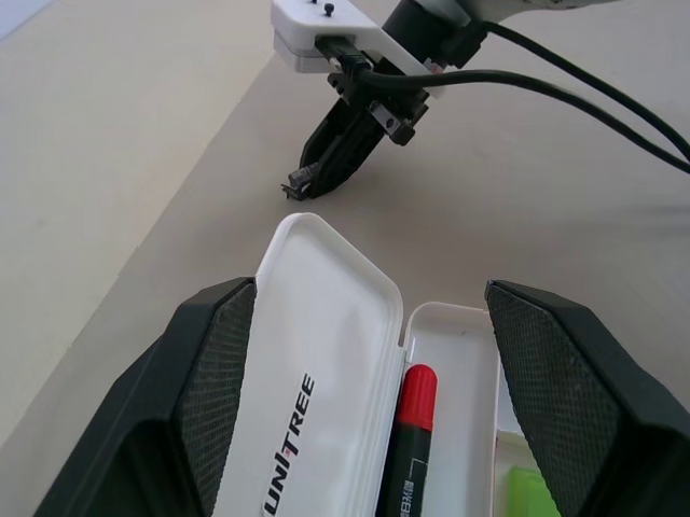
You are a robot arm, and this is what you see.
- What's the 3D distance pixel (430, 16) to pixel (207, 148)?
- 21.2 centimeters
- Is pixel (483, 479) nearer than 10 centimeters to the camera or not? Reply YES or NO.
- NO
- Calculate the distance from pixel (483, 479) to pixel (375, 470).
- 4.9 centimeters
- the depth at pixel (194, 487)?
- 6.4 centimeters
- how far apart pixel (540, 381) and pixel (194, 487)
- 6.1 centimeters
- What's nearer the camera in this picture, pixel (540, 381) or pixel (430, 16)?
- pixel (540, 381)
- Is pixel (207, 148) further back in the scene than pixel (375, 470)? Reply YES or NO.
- YES
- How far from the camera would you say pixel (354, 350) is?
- 20.3 centimeters
